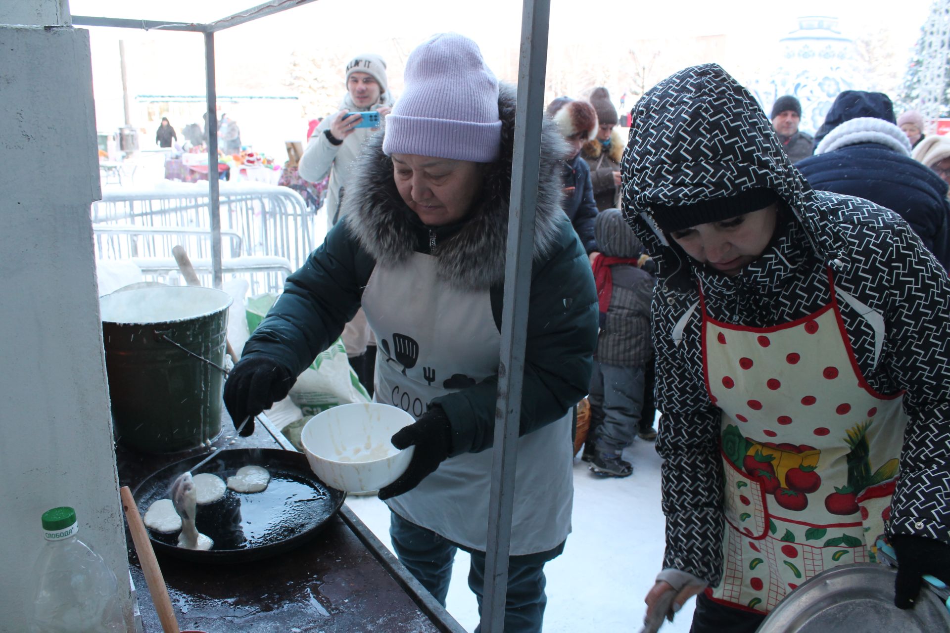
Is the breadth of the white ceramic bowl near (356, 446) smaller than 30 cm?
Yes.

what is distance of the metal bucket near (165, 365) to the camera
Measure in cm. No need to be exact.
167 cm.

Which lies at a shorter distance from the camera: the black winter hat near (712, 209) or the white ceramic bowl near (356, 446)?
The black winter hat.

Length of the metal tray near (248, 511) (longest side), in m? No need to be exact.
0.35 m.

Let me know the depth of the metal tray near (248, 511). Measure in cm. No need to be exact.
150 cm.

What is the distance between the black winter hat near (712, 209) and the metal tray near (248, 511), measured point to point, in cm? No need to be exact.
91 cm.

